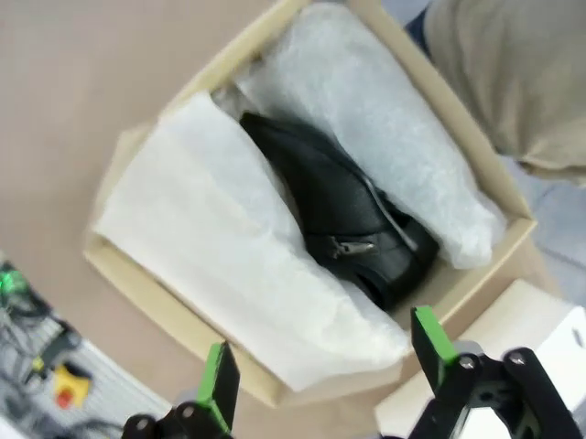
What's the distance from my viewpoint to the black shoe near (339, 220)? about 33.4 cm
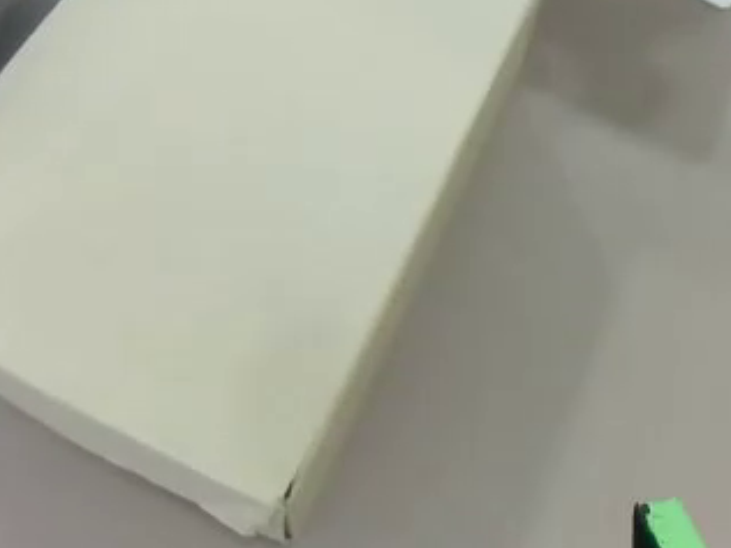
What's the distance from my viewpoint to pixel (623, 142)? about 53.3 cm
